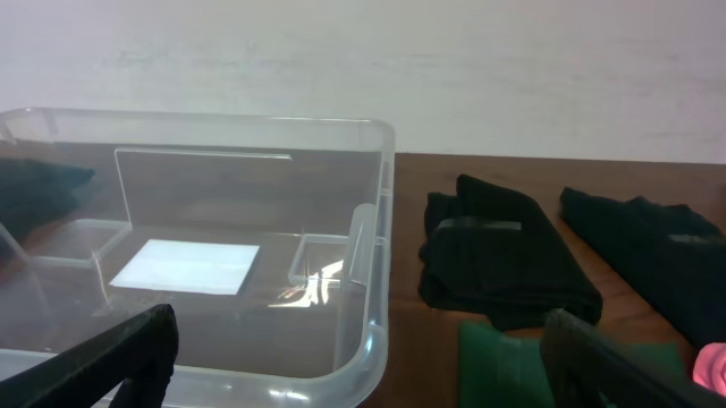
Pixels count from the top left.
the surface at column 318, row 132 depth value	13.7 in
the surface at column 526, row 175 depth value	21.5 in
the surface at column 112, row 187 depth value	15.4 in
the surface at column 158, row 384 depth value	3.4 in
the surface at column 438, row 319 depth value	12.3 in
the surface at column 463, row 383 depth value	10.3 in
